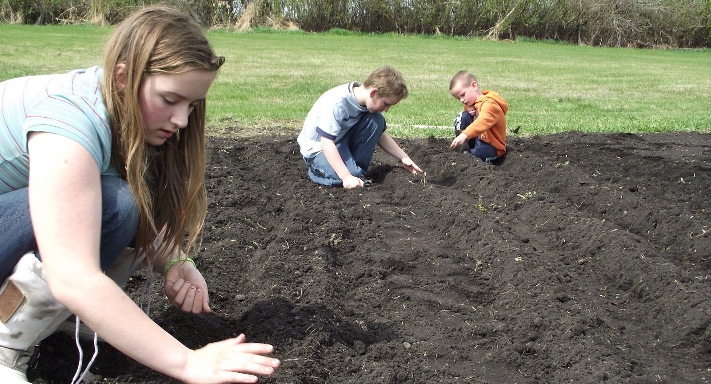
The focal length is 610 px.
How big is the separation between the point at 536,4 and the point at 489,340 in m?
28.3

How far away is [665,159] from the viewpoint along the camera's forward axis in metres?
5.78

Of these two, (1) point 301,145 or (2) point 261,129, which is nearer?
(1) point 301,145

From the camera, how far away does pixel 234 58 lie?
1566 centimetres

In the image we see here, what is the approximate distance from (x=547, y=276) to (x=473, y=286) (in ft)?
1.30

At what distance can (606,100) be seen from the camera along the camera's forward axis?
1102cm

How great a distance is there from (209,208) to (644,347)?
276 cm

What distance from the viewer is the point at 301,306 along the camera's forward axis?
2.85 metres

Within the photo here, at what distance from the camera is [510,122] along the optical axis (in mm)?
7977

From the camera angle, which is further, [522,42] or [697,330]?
[522,42]

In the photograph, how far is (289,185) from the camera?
4.84 m

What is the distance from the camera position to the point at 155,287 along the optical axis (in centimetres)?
308

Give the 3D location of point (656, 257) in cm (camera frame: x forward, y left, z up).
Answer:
(353, -174, -38)

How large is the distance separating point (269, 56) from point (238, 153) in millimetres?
11581

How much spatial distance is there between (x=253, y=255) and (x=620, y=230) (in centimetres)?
229

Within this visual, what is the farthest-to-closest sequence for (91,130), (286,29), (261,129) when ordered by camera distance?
(286,29), (261,129), (91,130)

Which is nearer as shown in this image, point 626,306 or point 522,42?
point 626,306

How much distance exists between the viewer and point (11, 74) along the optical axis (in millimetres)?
10367

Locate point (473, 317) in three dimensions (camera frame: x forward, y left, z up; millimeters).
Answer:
(3014, -580, -619)

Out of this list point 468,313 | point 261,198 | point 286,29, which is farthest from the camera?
point 286,29

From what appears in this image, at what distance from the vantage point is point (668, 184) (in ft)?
16.8

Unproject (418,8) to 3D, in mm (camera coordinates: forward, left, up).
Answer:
(28234, -2907, 8474)

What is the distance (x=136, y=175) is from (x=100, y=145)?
20 centimetres
